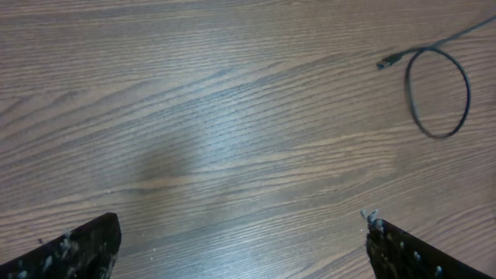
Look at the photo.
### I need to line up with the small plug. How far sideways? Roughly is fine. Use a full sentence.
The side-to-side move that centers the gripper on the small plug is 225 mm right.

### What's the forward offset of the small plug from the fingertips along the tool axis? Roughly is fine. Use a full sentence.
Depth-wise, along the approach, the small plug lies in front of the fingers by 336 mm.

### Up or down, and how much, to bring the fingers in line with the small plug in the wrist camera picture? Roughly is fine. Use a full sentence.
From the hand camera's perspective, the small plug is offset from the gripper centerline by 15 mm up.

